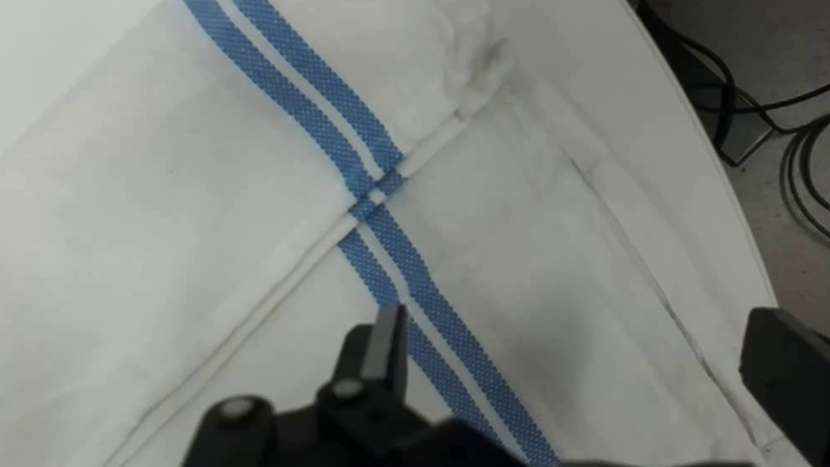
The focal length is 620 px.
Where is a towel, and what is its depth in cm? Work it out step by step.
Position in the image: (277, 96)
Opposite edges: (45, 117), (244, 320)
Span in pixels = √((244 - 45)² + (320 - 117)²) = 284 px
True span ≈ 12.0 cm
Distance from the camera = focal length × true span / span in pixels = 620 × 12.0 / 284 = 26.2 cm
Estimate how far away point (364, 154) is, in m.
0.241
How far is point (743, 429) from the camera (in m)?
0.225
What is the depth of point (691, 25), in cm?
94.1
